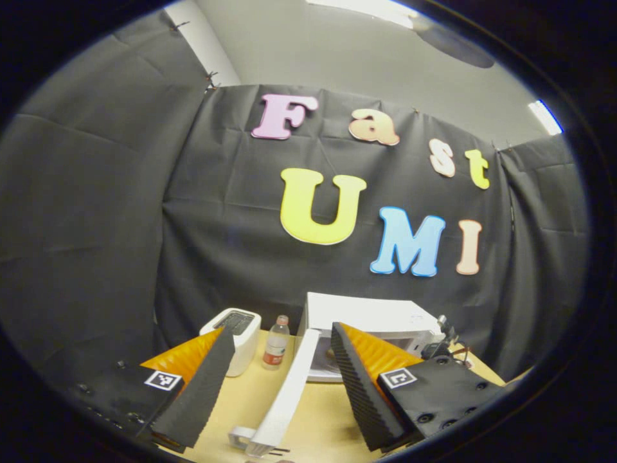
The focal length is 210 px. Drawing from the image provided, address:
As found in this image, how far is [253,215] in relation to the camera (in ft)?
2.581

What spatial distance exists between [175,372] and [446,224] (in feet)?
3.534

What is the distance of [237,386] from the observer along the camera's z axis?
1.298ft

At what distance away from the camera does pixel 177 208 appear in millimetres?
724

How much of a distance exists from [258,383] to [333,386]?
0.242 m

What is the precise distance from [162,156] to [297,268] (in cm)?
76.8

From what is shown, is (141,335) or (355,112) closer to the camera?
(141,335)

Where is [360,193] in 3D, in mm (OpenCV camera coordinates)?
(222, -180, 842)

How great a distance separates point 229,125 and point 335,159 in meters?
0.528

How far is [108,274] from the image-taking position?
0.425 metres

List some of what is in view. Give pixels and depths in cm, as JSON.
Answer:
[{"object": "white microwave door", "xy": [285, 392], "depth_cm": 21.2}]

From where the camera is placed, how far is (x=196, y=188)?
2.472 ft

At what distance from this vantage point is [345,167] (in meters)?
0.848

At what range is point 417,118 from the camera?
0.826 meters

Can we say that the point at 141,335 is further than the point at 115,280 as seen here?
Yes

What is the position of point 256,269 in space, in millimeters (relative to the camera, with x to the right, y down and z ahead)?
(-202, 167, 769)

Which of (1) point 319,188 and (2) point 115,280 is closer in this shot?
(2) point 115,280

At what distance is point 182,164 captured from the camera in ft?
2.436
